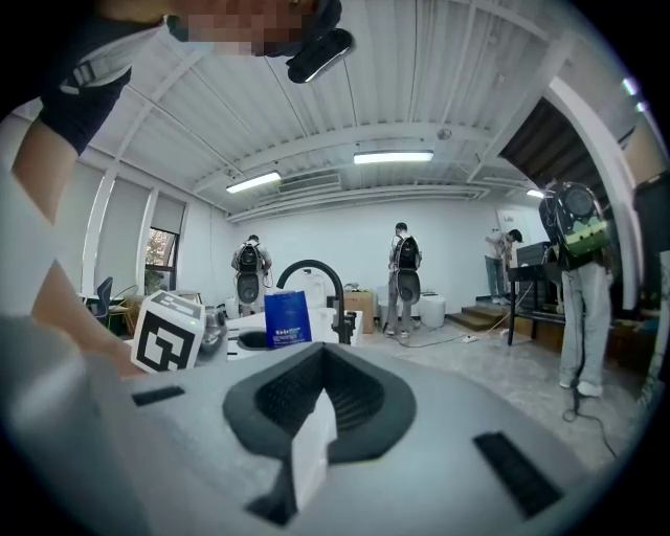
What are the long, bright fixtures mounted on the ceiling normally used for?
Lighting the room

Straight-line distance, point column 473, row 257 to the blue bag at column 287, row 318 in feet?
Around 13 feet.

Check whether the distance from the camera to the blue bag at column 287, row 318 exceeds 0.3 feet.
Yes.

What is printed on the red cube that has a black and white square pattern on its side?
The cube is white rather than red, and it bears a black and white marker pattern.

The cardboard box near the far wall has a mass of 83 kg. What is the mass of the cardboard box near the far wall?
83 kg

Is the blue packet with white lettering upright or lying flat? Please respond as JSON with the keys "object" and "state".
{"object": "blue packet", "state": "upright"}

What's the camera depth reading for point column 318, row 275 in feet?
Around 10 feet.

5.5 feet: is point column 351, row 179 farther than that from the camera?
Yes.

